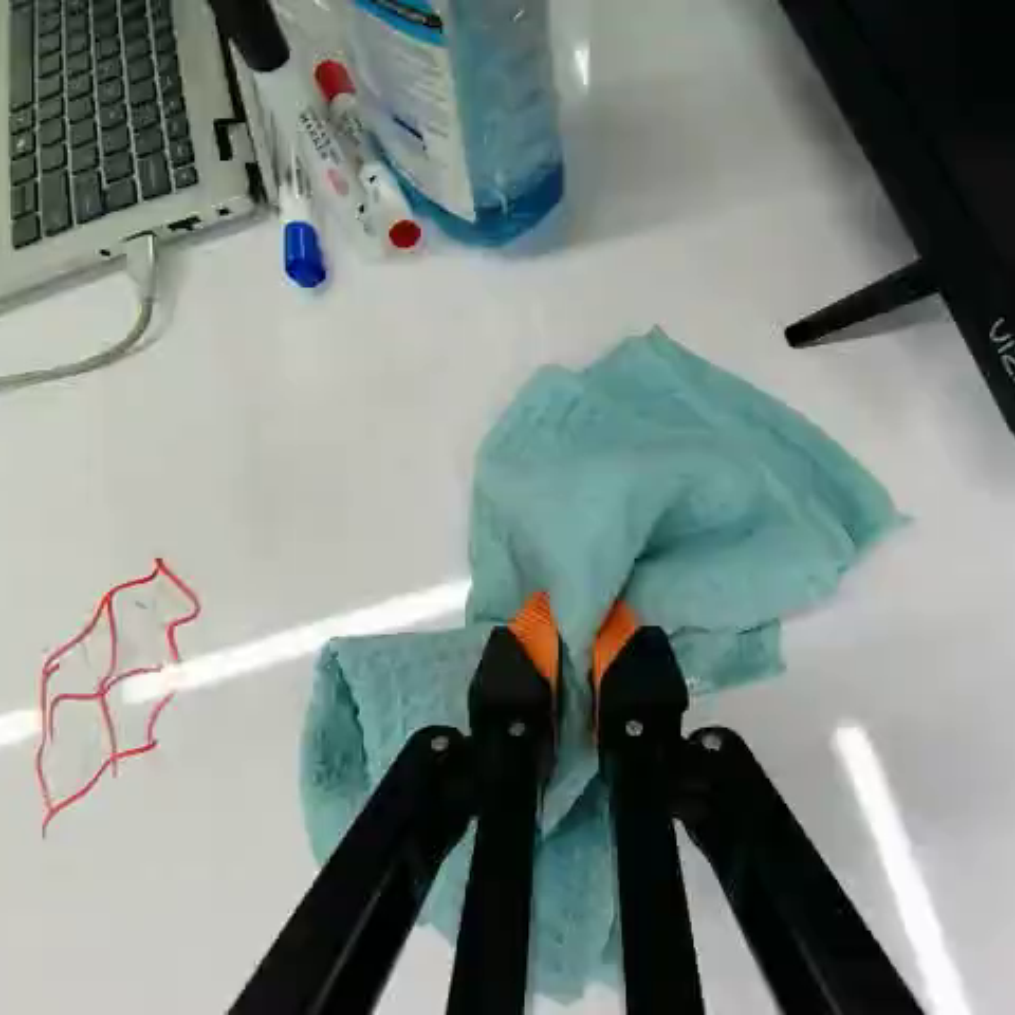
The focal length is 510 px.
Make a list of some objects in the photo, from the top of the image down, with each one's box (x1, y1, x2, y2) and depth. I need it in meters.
blue liquid bottle: [351, 0, 565, 247]; 0.177 m
red marker: [315, 59, 423, 252]; 0.239 m
blue marker: [279, 156, 328, 290]; 0.238 m

